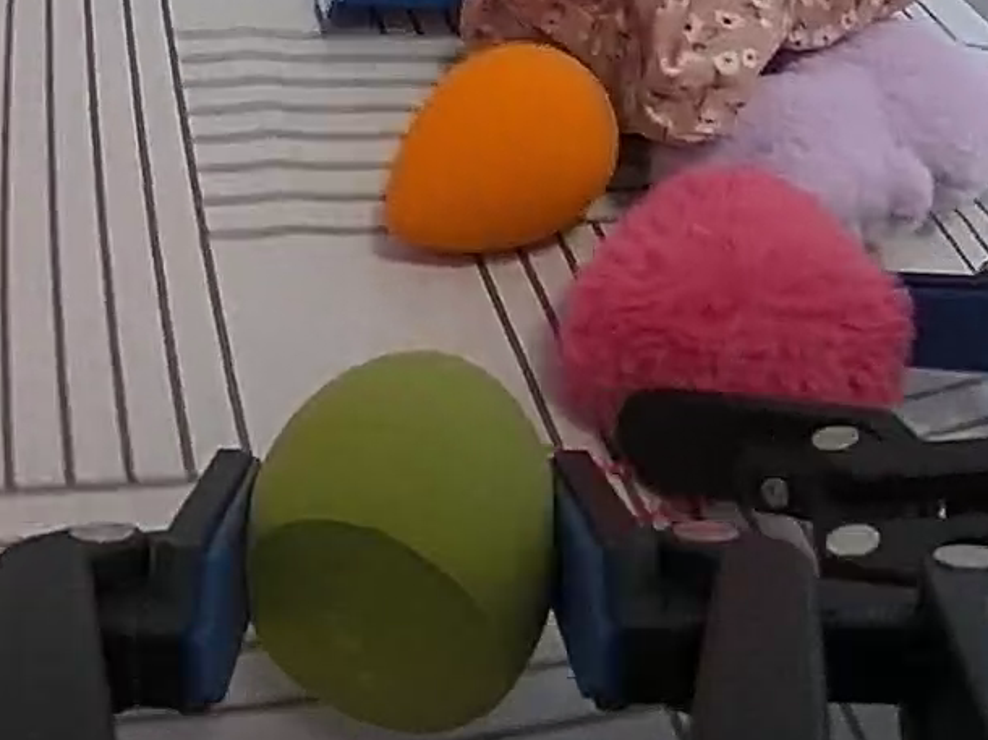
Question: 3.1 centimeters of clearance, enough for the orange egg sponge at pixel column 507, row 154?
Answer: Nope.

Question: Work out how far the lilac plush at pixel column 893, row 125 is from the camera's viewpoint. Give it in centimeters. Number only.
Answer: 25.5

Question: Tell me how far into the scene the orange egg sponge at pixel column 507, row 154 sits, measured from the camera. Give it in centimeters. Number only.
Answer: 23.7

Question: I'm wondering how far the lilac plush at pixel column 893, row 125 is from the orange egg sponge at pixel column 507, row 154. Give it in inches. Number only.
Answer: 3.6

